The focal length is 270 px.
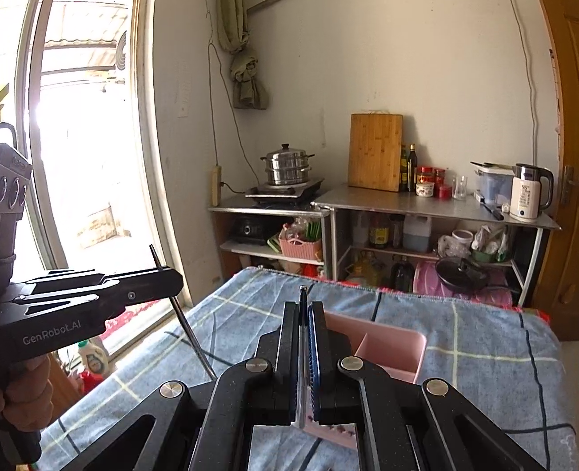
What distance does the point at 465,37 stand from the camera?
0.967 meters

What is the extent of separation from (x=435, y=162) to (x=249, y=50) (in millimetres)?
1366

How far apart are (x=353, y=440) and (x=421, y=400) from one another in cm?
28.0

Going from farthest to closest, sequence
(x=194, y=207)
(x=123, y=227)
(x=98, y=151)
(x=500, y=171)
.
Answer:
(x=123, y=227) > (x=98, y=151) > (x=194, y=207) > (x=500, y=171)

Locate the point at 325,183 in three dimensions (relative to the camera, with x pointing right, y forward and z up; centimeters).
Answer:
(22.0, 168.0, 32.8)

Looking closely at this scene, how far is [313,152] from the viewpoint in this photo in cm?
166.0

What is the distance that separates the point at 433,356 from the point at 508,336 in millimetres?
170

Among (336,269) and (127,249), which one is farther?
(127,249)

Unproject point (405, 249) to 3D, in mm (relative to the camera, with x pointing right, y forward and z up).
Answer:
(646, 1438, -78)

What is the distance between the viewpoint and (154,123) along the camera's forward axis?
1165mm

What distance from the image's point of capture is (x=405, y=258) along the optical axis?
1.494 metres

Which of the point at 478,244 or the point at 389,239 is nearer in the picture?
the point at 478,244

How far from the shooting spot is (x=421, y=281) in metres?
1.262

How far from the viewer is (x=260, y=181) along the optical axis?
1.880 meters

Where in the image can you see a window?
(57,121)

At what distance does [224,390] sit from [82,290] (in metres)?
0.106

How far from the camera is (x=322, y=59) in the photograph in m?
1.415

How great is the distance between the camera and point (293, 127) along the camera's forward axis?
165.9cm
